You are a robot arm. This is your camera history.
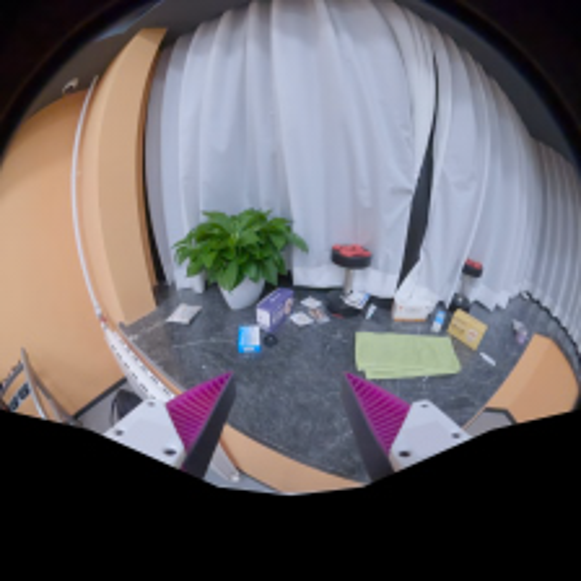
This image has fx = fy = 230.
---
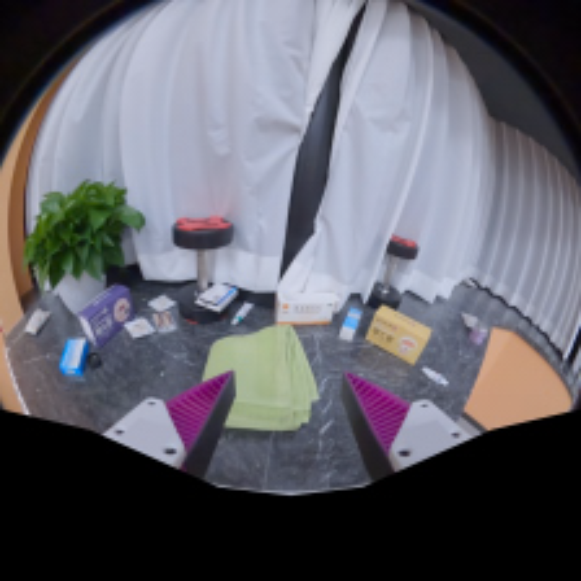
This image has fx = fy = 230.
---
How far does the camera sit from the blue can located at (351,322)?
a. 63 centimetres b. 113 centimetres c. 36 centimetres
a. 63 centimetres
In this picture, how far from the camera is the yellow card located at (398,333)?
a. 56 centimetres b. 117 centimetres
a. 56 centimetres
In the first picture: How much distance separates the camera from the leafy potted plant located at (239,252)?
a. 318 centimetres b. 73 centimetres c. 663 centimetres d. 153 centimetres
b. 73 centimetres
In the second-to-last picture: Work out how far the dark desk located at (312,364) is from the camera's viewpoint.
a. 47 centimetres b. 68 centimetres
b. 68 centimetres
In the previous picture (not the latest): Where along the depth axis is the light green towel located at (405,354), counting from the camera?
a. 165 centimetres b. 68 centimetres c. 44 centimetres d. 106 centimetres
b. 68 centimetres
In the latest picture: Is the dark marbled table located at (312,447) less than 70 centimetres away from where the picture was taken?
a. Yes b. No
a. Yes
